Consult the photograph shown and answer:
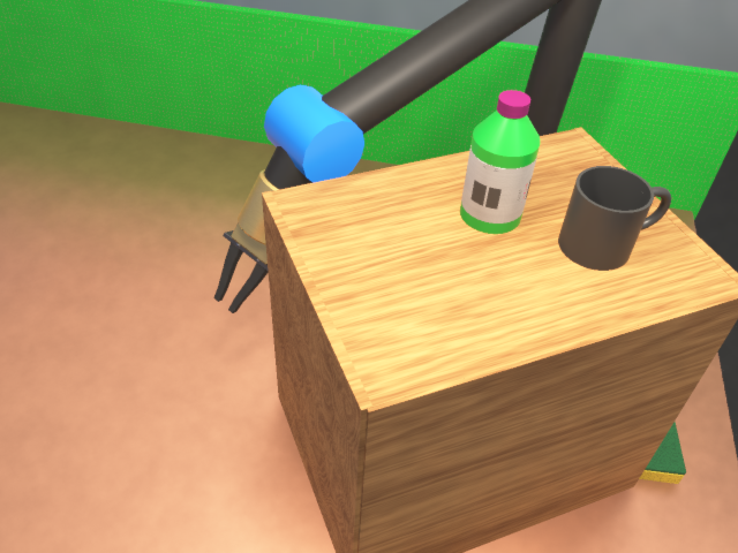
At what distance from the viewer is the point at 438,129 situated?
1396 millimetres

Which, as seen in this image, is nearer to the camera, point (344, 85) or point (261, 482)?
point (344, 85)

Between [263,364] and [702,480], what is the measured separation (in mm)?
651

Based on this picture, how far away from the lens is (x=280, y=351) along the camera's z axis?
3.020 ft

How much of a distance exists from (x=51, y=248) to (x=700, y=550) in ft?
3.693

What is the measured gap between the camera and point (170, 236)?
128.7cm

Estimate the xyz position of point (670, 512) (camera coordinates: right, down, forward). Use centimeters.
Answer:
(40.2, 31.5, 94.3)

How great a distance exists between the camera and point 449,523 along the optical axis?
0.808 meters

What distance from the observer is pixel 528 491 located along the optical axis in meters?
0.832

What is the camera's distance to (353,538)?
74.7cm

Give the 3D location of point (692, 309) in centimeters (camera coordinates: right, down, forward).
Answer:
(31.0, 3.1, 67.8)

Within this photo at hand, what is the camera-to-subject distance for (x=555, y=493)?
0.870m

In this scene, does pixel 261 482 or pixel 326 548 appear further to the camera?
pixel 261 482

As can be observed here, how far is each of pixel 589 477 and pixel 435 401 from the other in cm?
37.4

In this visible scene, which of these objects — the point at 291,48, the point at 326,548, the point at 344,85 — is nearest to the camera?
the point at 344,85

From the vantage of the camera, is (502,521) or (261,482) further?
(261,482)

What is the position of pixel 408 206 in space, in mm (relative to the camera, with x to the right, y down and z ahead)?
(43, -76, 771)

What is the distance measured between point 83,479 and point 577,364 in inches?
26.30

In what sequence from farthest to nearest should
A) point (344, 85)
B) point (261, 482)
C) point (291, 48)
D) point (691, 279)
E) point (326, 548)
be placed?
point (291, 48)
point (261, 482)
point (326, 548)
point (344, 85)
point (691, 279)

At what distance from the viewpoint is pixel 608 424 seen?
0.785 metres

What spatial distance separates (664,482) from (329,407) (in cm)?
54.3

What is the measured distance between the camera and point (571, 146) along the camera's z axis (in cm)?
86.6

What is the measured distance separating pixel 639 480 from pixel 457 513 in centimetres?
32.6
